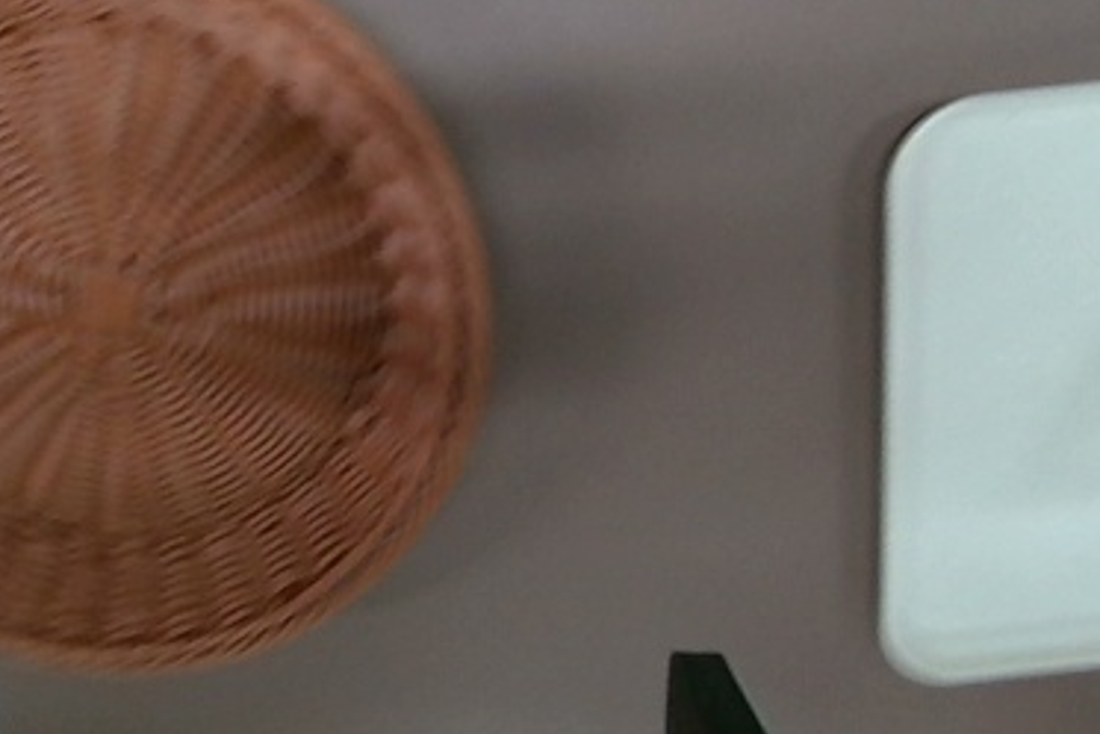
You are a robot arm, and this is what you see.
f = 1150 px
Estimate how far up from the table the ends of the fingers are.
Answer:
31 centimeters
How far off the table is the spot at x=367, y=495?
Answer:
4 centimeters
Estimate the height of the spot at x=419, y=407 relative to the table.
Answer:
4 centimeters
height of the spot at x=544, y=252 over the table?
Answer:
0 centimeters
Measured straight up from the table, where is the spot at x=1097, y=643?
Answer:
0 centimeters
